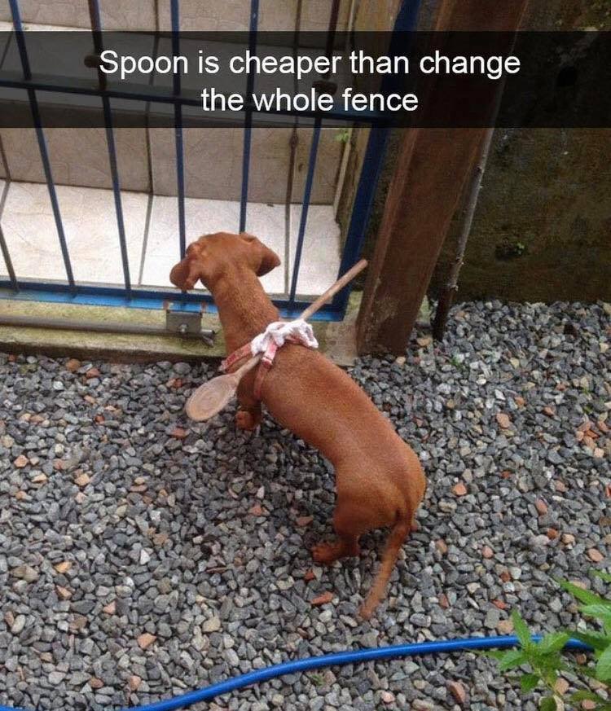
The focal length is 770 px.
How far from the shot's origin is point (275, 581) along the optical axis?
103 inches

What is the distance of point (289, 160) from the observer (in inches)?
145

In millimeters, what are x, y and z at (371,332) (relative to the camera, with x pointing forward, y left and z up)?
(3102, -264, 92)

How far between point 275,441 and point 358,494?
0.64m

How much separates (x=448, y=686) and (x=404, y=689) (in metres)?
0.14

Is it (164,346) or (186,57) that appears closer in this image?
(164,346)

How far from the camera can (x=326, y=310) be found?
129 inches

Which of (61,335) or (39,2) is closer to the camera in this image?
(61,335)

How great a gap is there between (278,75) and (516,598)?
243 cm

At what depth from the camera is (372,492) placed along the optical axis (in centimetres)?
234

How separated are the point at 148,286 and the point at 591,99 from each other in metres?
1.89

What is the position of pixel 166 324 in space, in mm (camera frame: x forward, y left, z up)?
(3104, 559, 124)

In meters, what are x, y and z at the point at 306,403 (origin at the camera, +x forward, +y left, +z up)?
(2.46, 0.00, -0.15)

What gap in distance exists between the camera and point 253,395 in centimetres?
264

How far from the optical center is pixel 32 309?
3141mm

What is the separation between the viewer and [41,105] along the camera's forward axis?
3.54m

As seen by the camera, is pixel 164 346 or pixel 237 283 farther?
pixel 164 346

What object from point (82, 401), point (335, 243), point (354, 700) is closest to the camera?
point (354, 700)

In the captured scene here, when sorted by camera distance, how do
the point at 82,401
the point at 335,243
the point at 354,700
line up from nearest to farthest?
the point at 354,700 → the point at 82,401 → the point at 335,243

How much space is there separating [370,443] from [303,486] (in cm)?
55

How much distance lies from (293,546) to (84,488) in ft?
2.56

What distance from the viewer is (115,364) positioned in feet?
10.2

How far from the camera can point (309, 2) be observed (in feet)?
12.2
